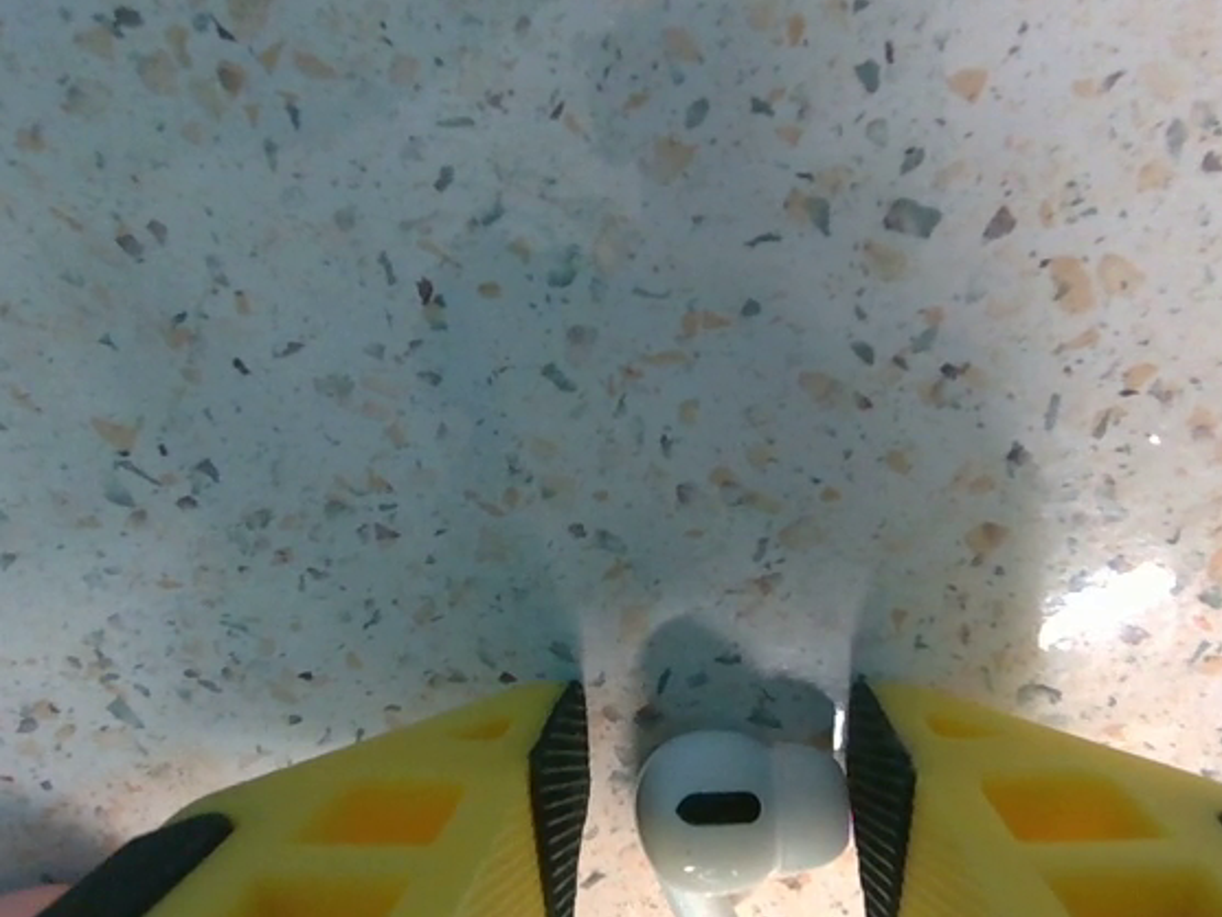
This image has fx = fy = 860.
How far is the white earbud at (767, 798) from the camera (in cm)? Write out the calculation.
Physical size: about 2.1 cm
Opposite edges: (650, 857), (836, 764)
Apparent size = sqrt((836 - 650)^2 + (857 - 764)^2) = 208 px
Distance = focal length * physical size / apparent size = 860 * 2.1 / 208 = 8.7 cm
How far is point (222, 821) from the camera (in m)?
0.06
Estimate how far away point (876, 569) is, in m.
0.09
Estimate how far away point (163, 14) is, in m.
0.07
